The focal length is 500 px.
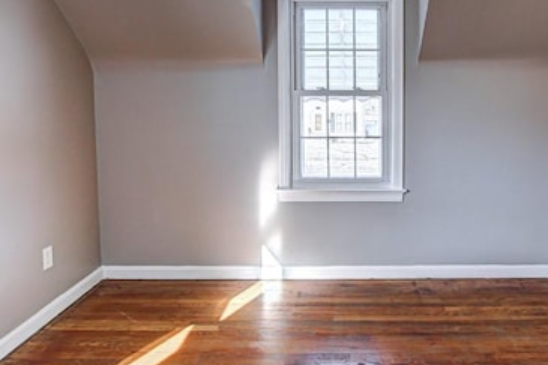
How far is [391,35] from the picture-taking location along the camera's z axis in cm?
335

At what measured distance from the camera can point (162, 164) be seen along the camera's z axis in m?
3.60

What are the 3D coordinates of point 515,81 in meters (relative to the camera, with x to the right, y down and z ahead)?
(1.66, -0.69, 3.28)

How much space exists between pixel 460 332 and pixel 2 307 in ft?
7.71

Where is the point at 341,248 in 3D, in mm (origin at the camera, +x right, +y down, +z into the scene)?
(489, 468, 3554)

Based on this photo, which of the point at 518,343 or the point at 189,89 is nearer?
the point at 518,343

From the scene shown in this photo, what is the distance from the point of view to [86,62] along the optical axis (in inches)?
136

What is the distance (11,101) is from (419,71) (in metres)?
2.44

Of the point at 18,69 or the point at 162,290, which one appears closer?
the point at 18,69

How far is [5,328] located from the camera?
2.64 metres

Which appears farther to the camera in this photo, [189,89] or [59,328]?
[189,89]

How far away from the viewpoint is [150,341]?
2734 mm

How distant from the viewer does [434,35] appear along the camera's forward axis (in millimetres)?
3111

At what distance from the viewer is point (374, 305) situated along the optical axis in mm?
3083

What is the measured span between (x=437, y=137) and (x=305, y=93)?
971 mm

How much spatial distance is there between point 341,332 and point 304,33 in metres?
1.99

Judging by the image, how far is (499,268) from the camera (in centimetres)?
346

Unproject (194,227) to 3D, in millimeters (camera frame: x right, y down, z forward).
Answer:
(-553, 316, 3632)

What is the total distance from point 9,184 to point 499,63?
3.02 m

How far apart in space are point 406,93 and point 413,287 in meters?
1.33

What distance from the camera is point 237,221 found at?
3.59 m
